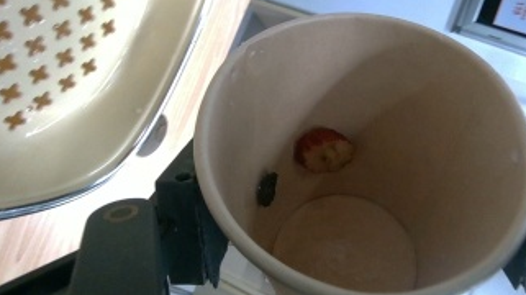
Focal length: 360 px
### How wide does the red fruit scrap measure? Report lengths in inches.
about 0.9 inches

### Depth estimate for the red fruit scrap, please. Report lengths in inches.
about 5.2 inches

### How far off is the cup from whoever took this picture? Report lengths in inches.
about 5.4 inches

